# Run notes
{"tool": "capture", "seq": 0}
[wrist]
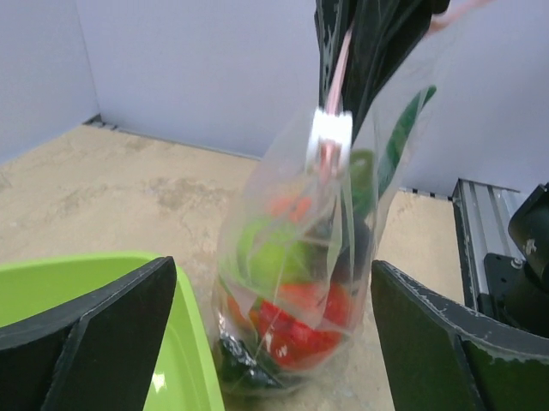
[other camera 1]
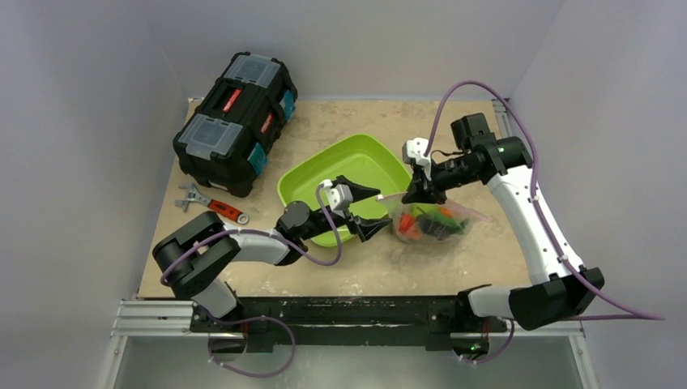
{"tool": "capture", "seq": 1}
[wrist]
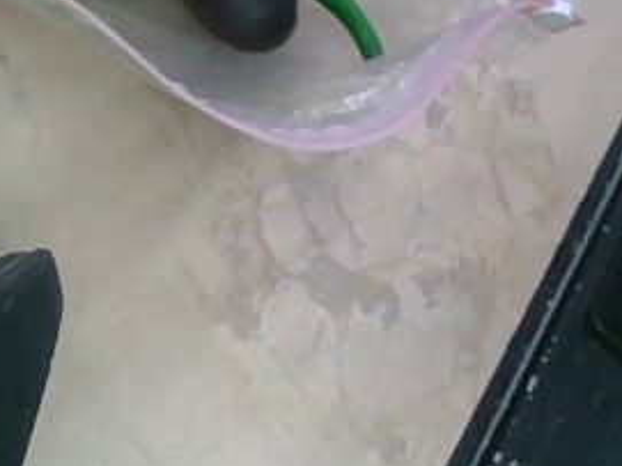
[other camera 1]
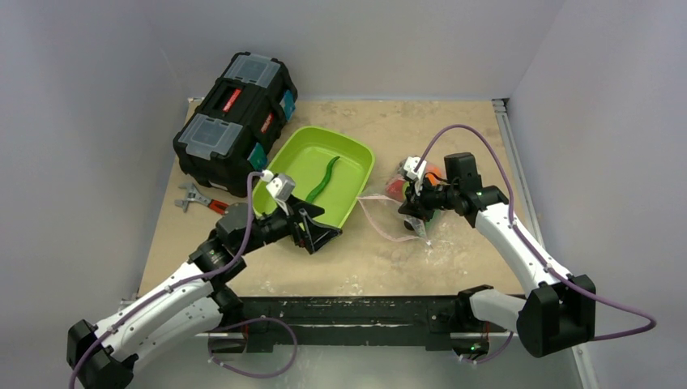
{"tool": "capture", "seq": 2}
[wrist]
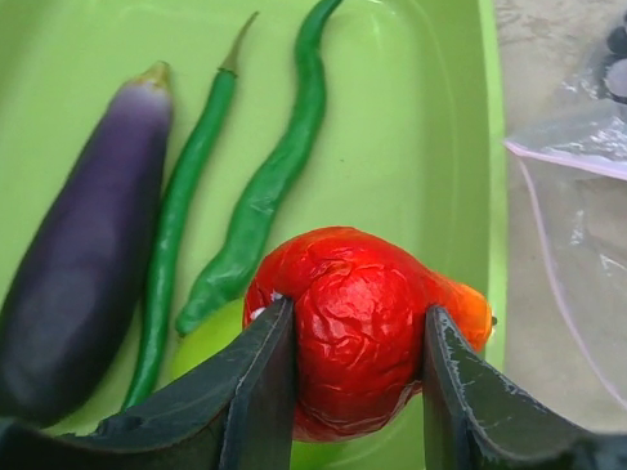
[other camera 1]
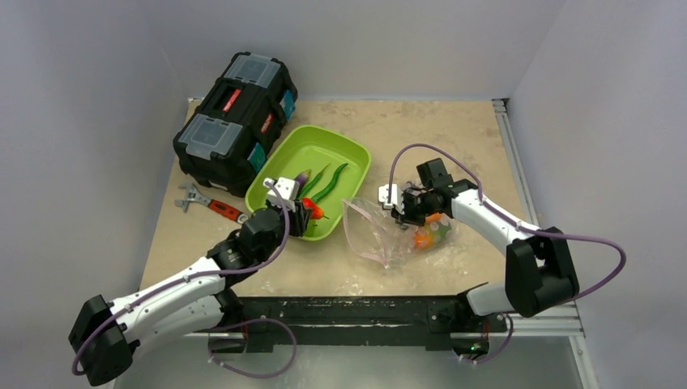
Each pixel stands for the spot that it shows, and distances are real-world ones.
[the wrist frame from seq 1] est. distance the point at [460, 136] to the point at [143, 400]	225 mm
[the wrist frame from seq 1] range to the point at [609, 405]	475 mm
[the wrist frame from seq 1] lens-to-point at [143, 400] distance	384 mm
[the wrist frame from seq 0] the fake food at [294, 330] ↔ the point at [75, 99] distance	705 mm
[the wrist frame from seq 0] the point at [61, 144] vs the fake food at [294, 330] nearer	The fake food at [294, 330]
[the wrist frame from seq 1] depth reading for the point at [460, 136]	519 mm
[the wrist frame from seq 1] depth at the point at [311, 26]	504 mm
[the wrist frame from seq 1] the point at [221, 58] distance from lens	467 mm
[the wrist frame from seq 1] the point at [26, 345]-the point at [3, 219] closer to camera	The point at [26, 345]
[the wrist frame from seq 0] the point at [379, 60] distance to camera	136 mm
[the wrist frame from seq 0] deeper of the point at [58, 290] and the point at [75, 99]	The point at [75, 99]
